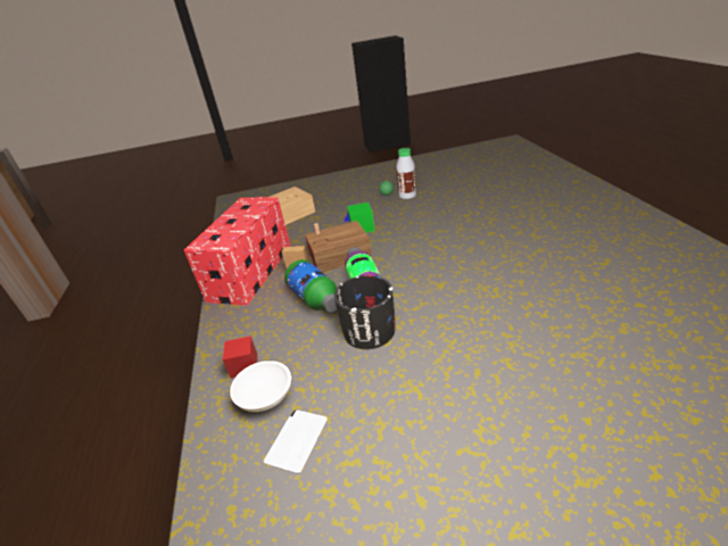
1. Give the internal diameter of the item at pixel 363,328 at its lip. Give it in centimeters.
8.7 cm
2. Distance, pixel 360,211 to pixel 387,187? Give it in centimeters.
18.5 cm
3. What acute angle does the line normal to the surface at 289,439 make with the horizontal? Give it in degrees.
90 deg
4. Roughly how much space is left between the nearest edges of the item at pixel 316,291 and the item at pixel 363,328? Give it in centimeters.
2.3 cm
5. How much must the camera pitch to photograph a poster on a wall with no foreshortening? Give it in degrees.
34 deg
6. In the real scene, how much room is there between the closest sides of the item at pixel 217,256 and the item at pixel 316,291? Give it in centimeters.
7.0 cm
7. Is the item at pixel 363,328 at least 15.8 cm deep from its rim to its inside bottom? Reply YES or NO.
NO
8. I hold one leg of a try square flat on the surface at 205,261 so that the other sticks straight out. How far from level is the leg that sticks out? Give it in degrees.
0 deg
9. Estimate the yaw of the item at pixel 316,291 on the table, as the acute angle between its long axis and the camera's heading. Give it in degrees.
30 deg
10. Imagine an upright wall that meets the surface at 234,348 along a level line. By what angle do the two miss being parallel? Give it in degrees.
90 deg
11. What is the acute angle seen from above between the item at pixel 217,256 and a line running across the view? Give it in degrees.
75 deg
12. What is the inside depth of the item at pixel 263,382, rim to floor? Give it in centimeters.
2.6 cm
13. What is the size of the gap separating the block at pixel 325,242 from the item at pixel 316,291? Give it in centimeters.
2.6 cm
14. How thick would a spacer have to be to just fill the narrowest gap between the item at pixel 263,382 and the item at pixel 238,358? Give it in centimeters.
1.1 cm
